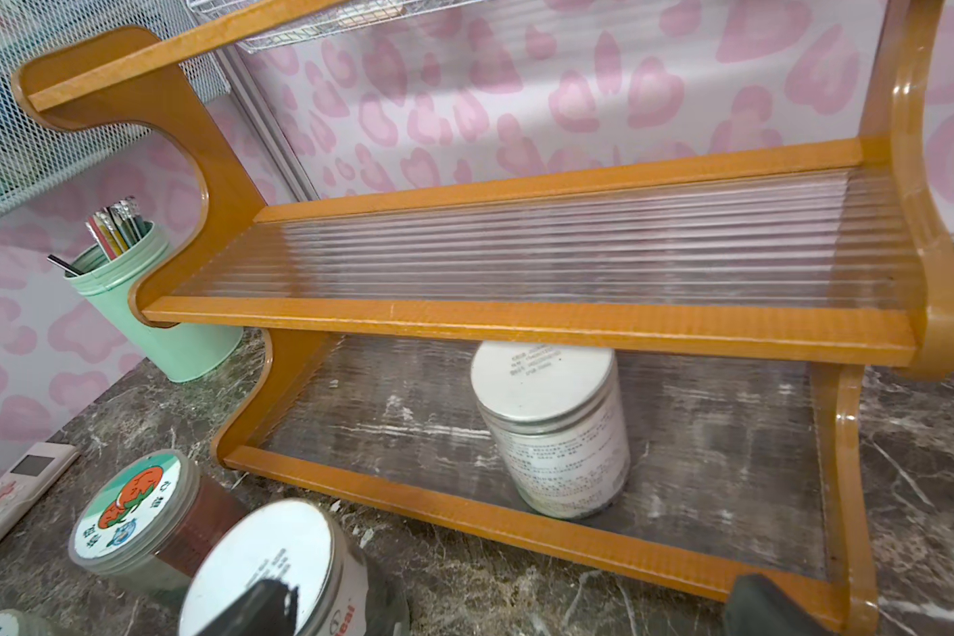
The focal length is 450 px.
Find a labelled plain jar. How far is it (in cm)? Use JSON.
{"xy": [546, 390], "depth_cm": 24.8}
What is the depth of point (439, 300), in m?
0.265
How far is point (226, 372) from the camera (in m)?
0.575
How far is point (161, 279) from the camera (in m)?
0.369
